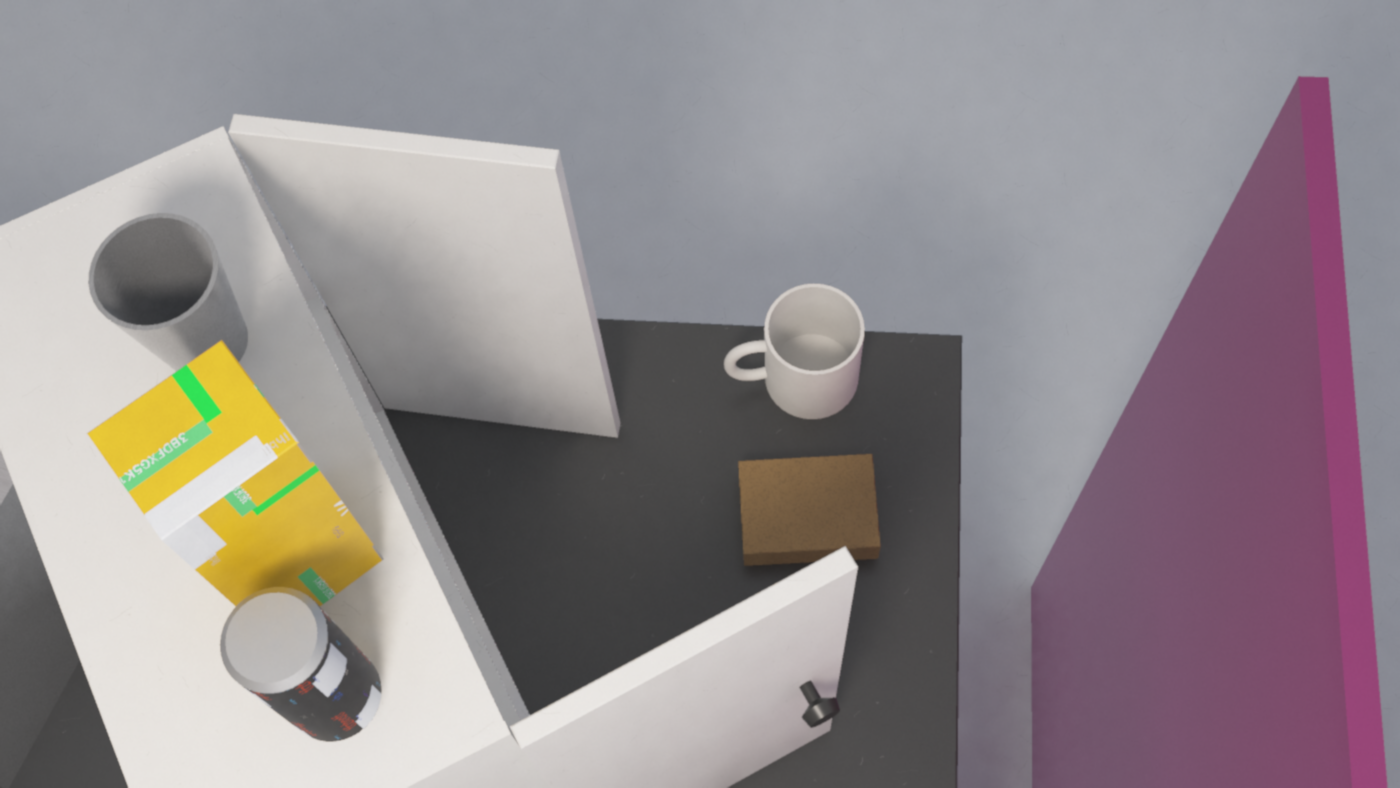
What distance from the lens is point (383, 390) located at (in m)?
1.496

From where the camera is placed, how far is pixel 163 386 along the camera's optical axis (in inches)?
32.07

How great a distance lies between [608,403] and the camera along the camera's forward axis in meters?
1.444

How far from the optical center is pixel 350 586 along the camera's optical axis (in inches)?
38.38

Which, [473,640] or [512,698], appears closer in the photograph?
[473,640]

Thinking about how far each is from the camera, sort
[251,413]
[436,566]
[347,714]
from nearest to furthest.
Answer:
1. [251,413]
2. [347,714]
3. [436,566]

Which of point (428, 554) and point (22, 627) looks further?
point (22, 627)

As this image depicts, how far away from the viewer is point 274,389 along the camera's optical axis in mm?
1023

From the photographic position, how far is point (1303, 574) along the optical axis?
1082 millimetres

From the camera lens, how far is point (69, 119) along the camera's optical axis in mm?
2664

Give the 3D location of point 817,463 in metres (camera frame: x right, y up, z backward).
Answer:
(0.102, -0.060, -1.468)

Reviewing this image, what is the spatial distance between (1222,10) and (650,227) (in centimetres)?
96.5

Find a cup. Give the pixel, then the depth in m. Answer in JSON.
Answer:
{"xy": [165, 286], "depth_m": 1.013}

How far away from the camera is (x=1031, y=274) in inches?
98.43

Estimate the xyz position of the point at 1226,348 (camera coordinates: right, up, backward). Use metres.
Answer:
(0.406, 0.035, -1.308)

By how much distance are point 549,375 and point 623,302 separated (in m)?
1.110

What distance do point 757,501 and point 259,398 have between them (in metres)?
0.703

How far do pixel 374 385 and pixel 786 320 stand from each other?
367mm
